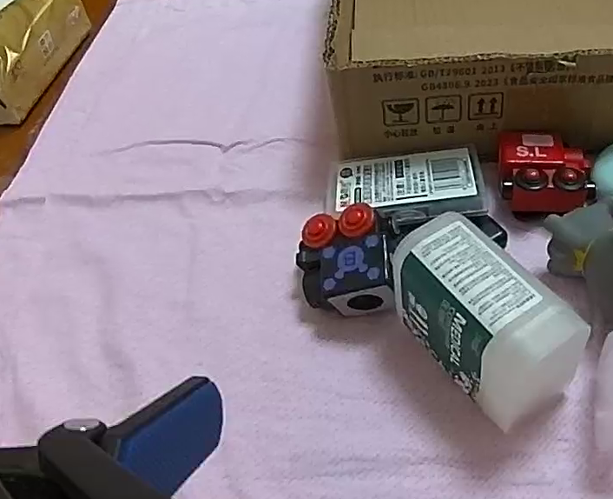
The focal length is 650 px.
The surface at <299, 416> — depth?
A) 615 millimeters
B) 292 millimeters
B)
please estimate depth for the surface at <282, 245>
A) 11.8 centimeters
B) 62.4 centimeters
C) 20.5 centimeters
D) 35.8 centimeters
D)
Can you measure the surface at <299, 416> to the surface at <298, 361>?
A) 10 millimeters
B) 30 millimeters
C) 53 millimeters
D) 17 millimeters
B)
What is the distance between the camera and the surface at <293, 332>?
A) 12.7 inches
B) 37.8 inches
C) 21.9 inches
A)
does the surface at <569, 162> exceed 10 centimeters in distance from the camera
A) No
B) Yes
B)
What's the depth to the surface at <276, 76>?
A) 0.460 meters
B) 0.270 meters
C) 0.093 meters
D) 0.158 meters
A)
